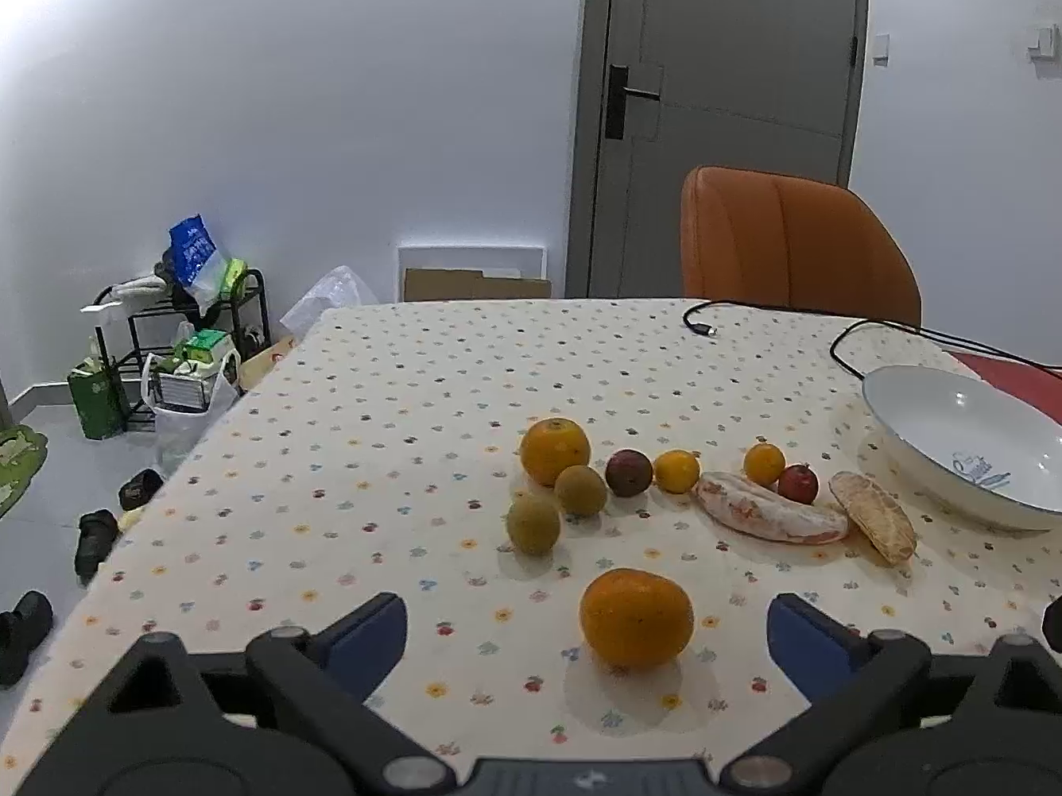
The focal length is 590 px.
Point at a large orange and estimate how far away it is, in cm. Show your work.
Pixel: (637, 619)
Endpoints: (579, 618), (692, 618)
Apparent size = 692 - 579 = 113 px
Physical size ≈ 4.4 cm
Depth = focal length × physical size / apparent size = 590 × 4.4 / 113 = 23.0 cm
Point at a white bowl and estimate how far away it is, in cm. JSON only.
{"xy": [977, 447], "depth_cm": 40.1}
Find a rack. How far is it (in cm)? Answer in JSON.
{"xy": [248, 289], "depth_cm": 162.6}
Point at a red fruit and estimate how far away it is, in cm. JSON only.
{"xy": [800, 486], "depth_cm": 32.3}
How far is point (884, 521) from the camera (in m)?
0.28
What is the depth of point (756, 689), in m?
0.22
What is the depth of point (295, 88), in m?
1.37
